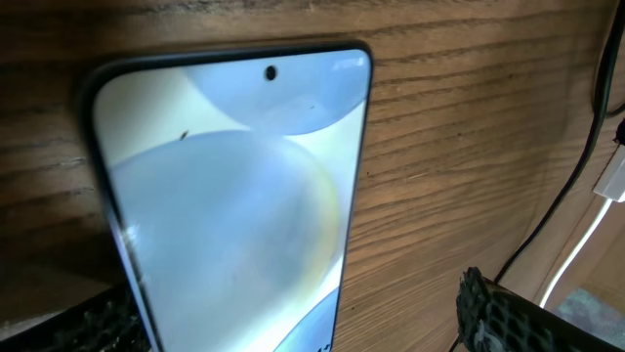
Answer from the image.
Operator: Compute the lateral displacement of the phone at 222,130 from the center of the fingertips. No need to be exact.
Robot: Left: 2 cm.
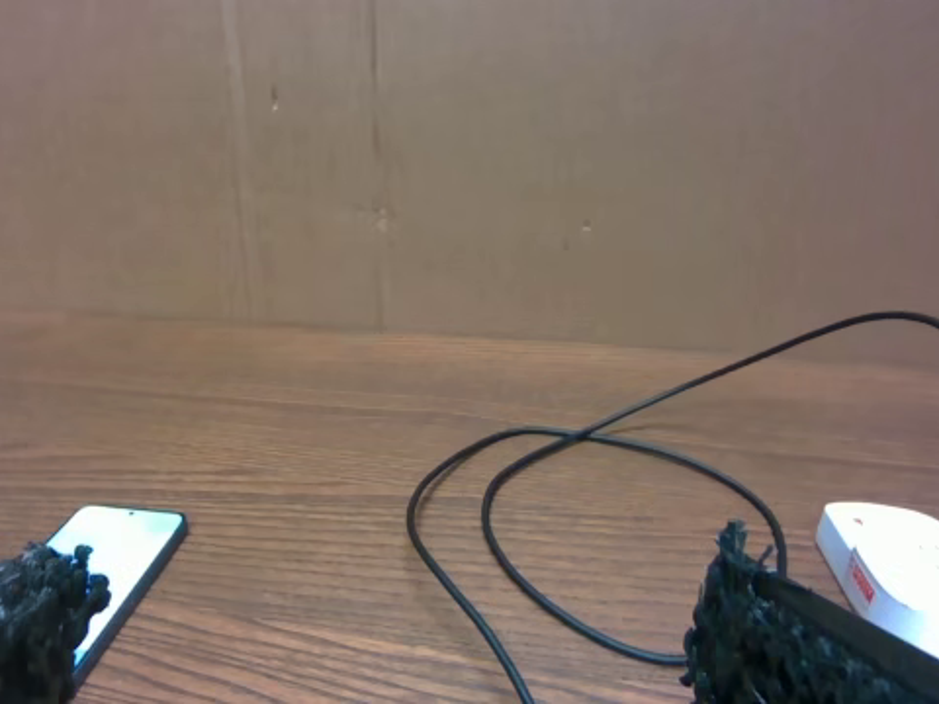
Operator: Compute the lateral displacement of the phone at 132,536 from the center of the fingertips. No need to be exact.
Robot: Left: 16 cm.
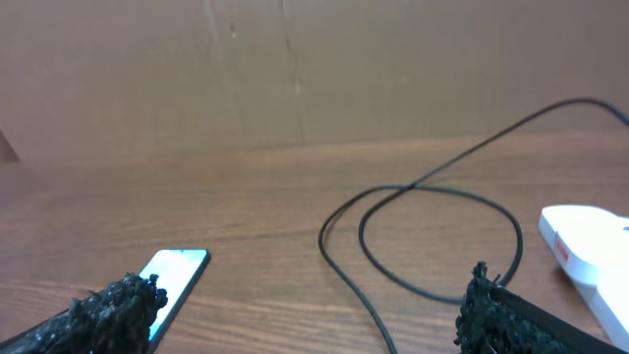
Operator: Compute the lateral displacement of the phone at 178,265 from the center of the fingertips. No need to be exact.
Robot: Left: 16 cm.
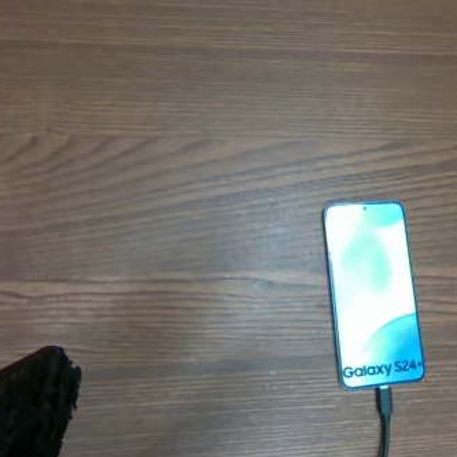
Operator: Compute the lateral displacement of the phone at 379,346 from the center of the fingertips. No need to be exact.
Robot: Right: 8 cm.
